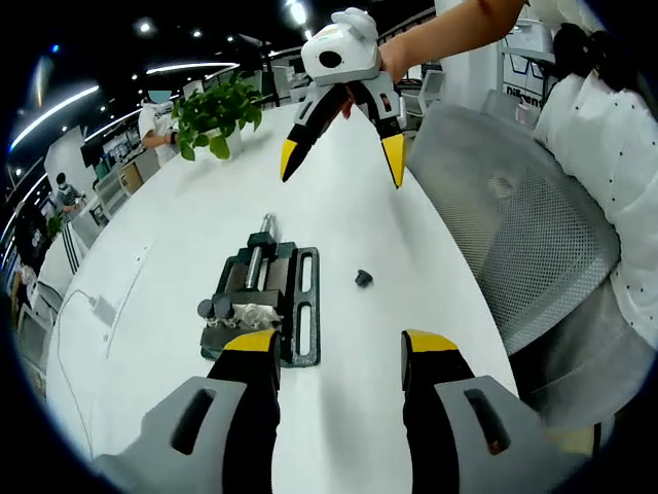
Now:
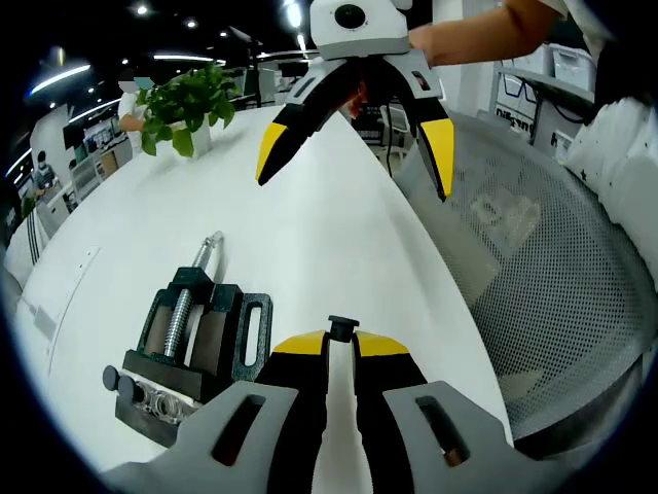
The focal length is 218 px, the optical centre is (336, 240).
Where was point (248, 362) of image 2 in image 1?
[304, 290]
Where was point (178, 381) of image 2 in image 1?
[260, 299]
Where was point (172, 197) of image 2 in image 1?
[220, 192]
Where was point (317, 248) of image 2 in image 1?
[347, 217]
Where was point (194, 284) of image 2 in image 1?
[264, 243]
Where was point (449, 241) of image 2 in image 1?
[447, 207]
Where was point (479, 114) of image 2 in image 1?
[490, 94]
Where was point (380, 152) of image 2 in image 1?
hidden
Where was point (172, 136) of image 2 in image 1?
[208, 142]
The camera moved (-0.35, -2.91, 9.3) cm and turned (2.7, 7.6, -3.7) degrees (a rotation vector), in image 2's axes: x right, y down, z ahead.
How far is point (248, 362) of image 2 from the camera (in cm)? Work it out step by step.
Same point in image 1: (304, 290)
Lens distortion: too large to triangulate
Estimated depth ≈ 14.2 cm
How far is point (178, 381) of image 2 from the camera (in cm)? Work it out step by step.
Same point in image 1: (260, 299)
Lens distortion: too large to triangulate
Estimated depth ≈ 8.6 cm
